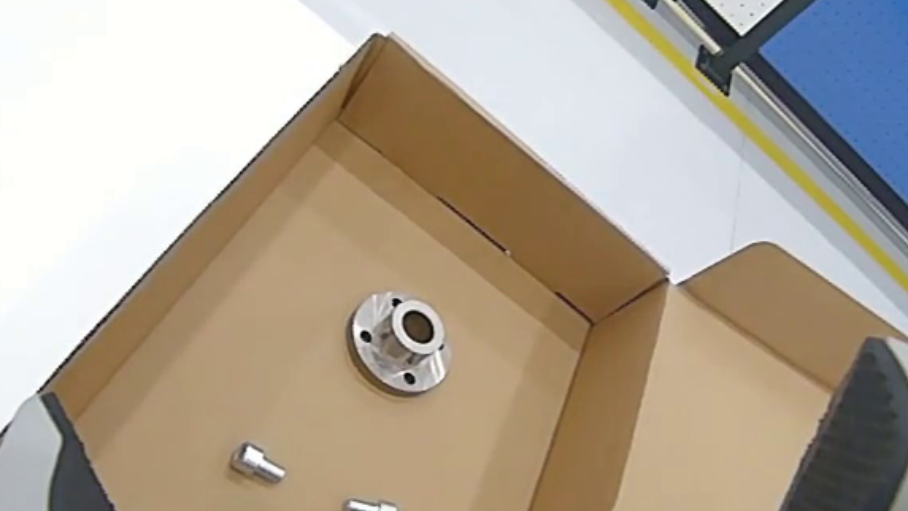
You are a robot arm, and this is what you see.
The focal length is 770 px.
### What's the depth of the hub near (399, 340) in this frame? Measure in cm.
35.2

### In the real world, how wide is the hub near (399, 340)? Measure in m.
0.046

